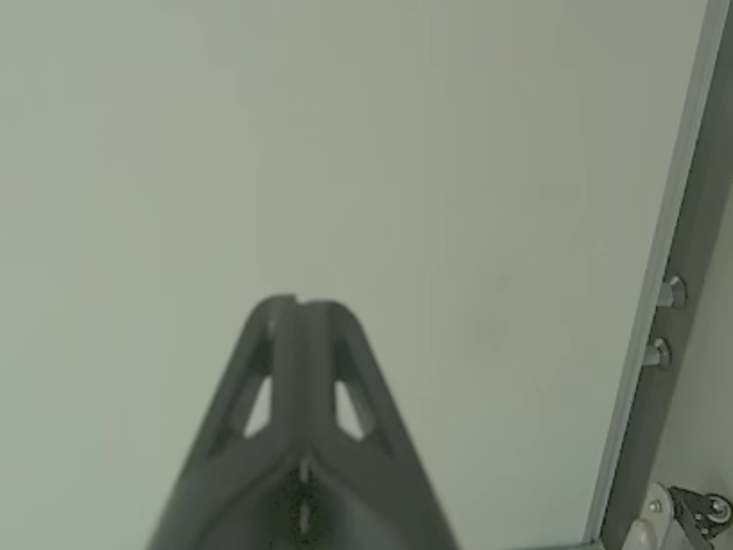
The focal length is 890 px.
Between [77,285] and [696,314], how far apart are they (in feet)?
2.160

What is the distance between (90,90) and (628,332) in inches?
24.27

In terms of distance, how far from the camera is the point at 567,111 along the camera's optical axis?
82.6 cm

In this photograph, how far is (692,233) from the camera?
983 mm

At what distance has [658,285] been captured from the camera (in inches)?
37.67

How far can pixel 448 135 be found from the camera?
2.693 feet

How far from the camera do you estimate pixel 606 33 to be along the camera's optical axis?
2.592ft

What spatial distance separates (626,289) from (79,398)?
58.9 cm

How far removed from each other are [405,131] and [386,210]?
8.3 cm

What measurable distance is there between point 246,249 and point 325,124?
0.489 ft

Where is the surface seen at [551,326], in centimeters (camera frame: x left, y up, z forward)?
(-19.3, -5.6, 96.8)

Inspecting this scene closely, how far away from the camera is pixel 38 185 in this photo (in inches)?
30.59

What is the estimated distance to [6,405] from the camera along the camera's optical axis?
2.981ft

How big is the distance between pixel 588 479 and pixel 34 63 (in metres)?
0.800

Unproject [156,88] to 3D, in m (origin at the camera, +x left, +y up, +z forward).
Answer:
(0.183, 0.161, 0.747)

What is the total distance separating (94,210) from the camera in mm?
801

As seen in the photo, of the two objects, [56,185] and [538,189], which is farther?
[538,189]

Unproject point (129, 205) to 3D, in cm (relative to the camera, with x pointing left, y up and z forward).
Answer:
(22.1, 6.4, 80.3)

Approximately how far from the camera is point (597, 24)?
0.785 m
